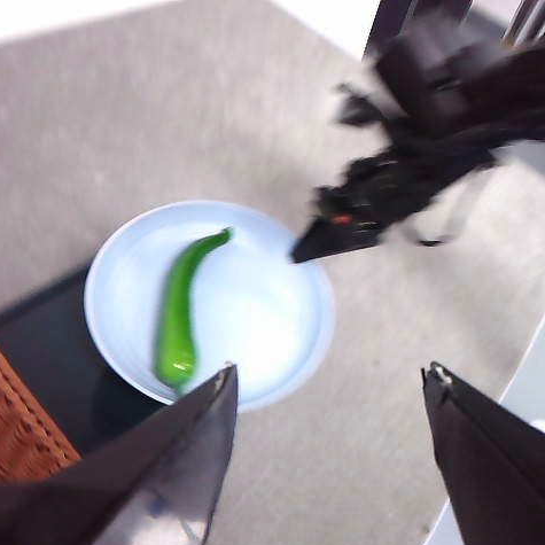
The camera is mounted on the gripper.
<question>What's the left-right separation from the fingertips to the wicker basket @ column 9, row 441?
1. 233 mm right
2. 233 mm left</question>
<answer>2</answer>
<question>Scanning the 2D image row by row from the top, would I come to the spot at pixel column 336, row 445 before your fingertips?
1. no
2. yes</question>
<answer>1</answer>
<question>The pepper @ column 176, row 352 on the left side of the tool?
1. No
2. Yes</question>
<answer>2</answer>
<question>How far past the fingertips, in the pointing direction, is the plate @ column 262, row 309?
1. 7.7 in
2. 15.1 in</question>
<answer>2</answer>
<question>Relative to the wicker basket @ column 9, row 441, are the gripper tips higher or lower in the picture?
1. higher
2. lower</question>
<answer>1</answer>
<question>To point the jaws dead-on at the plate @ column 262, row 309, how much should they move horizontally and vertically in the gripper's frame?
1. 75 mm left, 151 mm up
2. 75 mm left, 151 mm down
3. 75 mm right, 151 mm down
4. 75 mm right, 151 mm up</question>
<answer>2</answer>
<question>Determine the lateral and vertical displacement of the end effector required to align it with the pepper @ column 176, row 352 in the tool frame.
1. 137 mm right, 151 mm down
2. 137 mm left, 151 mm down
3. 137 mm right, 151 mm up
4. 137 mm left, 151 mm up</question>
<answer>2</answer>
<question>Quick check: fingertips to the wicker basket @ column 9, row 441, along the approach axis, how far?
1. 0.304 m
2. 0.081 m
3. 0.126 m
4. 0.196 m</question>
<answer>4</answer>
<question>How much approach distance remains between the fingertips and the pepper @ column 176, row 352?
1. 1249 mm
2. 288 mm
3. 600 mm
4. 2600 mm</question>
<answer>2</answer>
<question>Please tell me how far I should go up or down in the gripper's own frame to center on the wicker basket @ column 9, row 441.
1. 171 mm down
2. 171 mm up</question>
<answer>1</answer>
